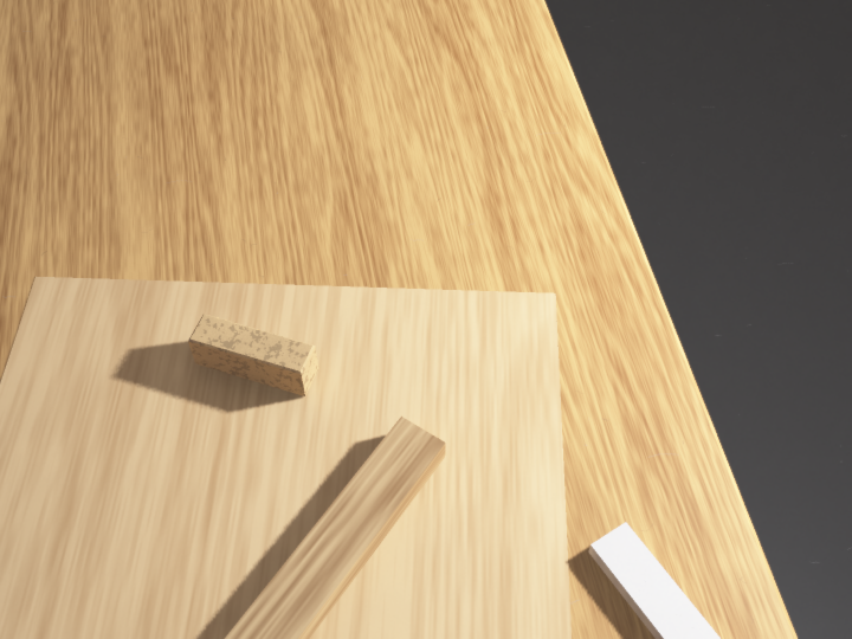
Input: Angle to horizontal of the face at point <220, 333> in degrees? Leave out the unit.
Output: 0
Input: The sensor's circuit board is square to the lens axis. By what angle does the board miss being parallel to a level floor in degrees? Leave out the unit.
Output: 35
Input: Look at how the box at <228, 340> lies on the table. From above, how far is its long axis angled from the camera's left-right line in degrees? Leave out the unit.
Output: 19
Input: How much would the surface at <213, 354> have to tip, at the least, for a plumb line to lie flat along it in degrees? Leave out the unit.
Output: 1
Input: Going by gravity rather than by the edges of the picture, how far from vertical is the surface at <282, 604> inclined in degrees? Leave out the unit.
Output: 90
